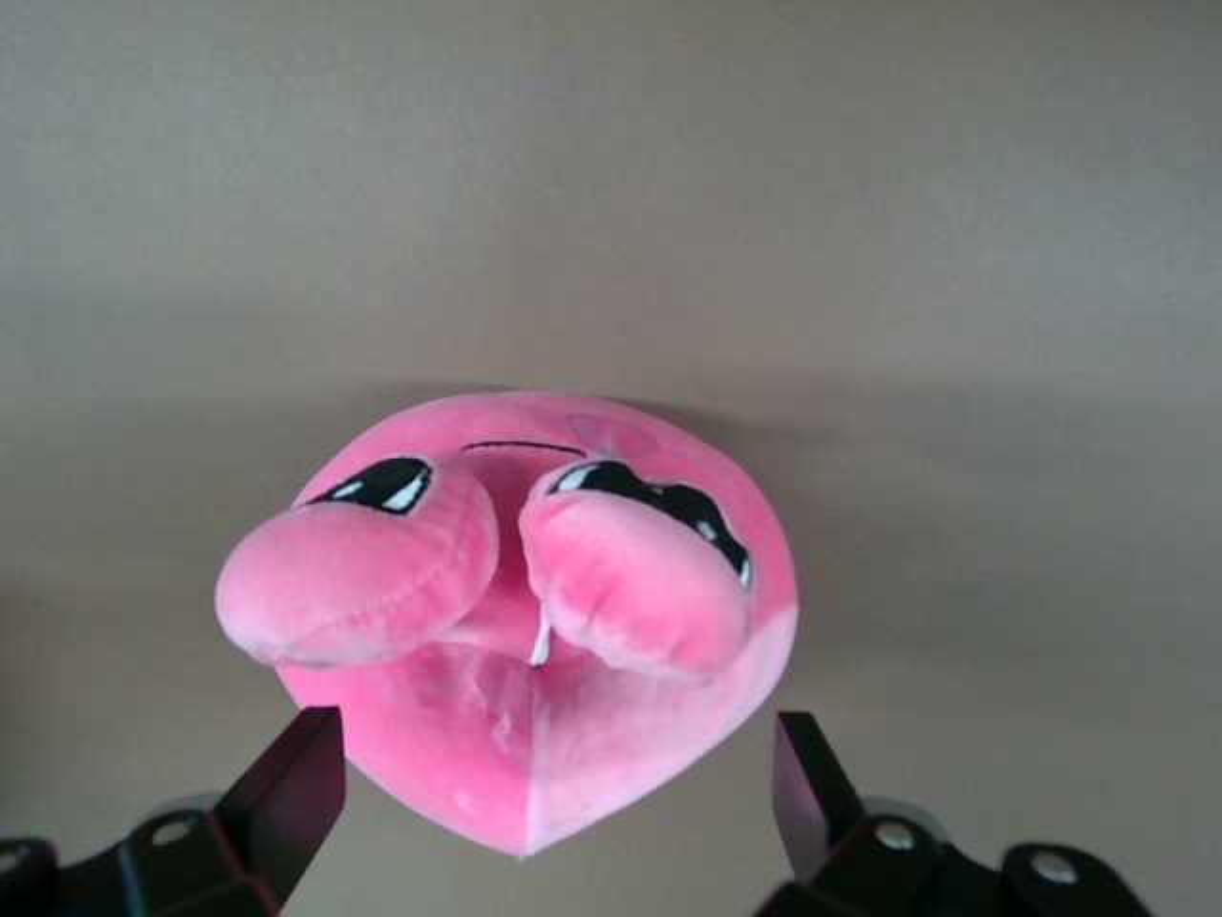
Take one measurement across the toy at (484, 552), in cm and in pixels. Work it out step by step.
Actual size ≈ 14.6 cm
Endpoints: (365, 431), (691, 762)
Size in pixels = √((691 − 365)² + (762 − 431)²) = 465 px
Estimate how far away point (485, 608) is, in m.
0.18
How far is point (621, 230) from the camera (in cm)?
29.5
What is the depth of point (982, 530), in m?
0.32
